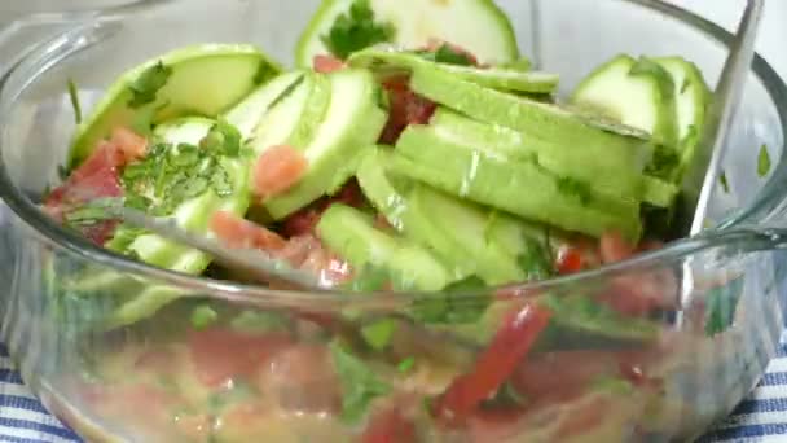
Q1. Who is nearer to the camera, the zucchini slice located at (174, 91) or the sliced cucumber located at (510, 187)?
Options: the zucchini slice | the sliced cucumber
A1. the sliced cucumber

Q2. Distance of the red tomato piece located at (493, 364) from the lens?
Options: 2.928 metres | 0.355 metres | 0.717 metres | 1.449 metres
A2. 0.355 metres

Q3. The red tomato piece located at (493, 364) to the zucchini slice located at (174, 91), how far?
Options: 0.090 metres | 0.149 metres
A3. 0.149 metres

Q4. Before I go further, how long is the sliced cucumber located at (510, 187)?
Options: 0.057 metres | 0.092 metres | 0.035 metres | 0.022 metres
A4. 0.057 metres

